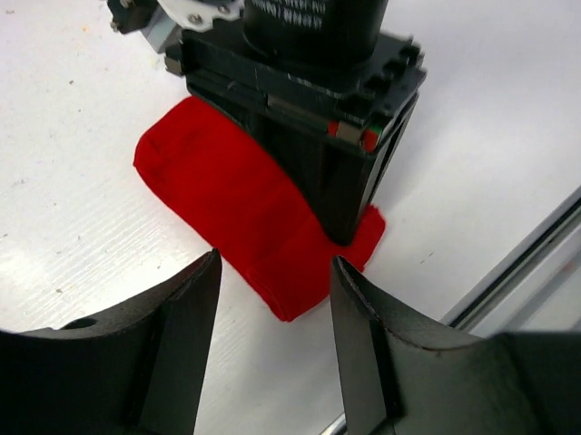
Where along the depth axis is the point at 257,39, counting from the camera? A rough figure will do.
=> About 5 inches
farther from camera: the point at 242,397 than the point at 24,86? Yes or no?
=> No
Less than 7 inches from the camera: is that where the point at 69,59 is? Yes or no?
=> No
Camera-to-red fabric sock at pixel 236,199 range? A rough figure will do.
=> About 9 inches
